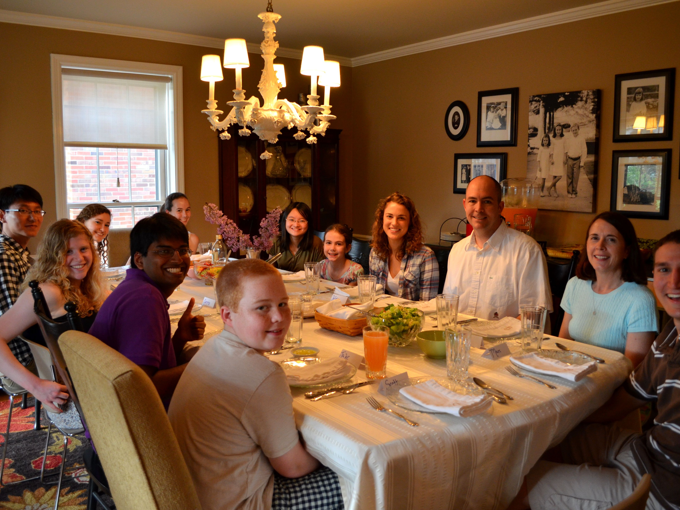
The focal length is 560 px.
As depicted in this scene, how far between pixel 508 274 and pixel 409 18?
8.85 feet

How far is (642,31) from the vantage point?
394cm

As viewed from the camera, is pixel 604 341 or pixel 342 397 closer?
pixel 342 397

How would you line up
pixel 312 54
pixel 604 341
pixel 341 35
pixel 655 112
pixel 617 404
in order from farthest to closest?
pixel 341 35
pixel 655 112
pixel 312 54
pixel 604 341
pixel 617 404

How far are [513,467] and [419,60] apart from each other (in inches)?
189

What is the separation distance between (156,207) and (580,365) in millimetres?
4525

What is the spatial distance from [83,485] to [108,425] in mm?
1666

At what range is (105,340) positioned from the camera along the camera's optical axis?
163cm

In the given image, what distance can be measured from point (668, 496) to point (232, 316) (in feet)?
4.01

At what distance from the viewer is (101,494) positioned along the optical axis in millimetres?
1733

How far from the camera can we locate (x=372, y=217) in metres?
6.20

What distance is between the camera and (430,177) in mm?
5564

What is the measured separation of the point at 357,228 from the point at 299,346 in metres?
4.51

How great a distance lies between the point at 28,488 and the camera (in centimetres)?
253

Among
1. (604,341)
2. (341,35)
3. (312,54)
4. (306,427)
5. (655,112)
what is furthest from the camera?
(341,35)

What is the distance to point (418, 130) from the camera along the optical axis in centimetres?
565

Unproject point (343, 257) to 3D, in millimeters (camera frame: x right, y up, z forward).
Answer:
(23, -15, 3412)

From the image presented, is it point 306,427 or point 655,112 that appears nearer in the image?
point 306,427

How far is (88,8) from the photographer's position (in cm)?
432

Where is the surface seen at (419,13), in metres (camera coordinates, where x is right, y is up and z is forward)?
(0.63, 1.91, 4.41)

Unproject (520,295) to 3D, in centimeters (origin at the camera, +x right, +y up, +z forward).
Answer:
(90, -20, 277)

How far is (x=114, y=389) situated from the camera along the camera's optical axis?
1.08 metres

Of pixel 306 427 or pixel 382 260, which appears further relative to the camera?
pixel 382 260
